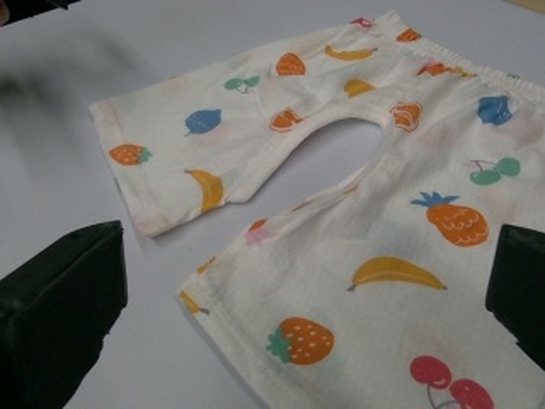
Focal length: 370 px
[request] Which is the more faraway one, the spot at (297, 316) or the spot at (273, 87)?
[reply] It's the spot at (273, 87).
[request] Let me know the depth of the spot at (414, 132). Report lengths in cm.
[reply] About 23.5 centimeters.
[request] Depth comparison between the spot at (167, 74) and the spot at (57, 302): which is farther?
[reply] The spot at (167, 74), I'd say.
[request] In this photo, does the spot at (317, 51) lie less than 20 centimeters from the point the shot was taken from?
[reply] No.
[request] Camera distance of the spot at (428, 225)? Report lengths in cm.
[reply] 20.3 centimeters or so.
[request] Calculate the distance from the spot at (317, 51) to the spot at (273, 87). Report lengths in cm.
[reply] Around 6.5 centimeters.
